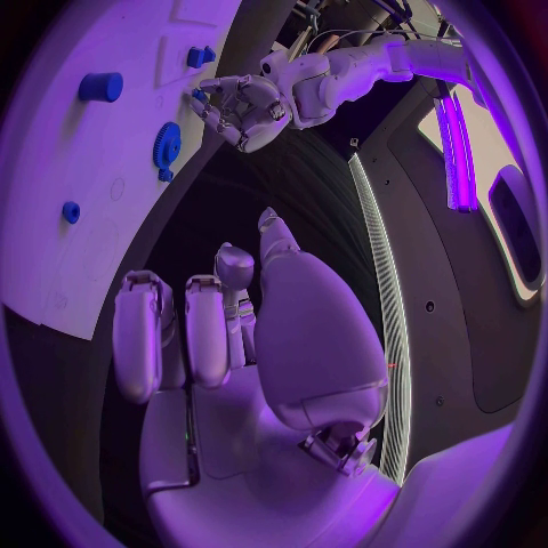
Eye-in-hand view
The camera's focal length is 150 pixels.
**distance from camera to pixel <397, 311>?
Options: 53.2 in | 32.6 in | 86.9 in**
53.2 in

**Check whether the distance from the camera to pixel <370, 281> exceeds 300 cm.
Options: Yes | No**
No

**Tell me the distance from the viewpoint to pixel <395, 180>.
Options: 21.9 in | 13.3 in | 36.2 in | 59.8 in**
59.8 in

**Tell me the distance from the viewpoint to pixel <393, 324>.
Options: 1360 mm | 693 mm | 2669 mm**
1360 mm

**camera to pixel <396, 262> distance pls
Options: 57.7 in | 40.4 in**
57.7 in

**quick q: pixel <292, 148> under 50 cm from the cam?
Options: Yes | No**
No

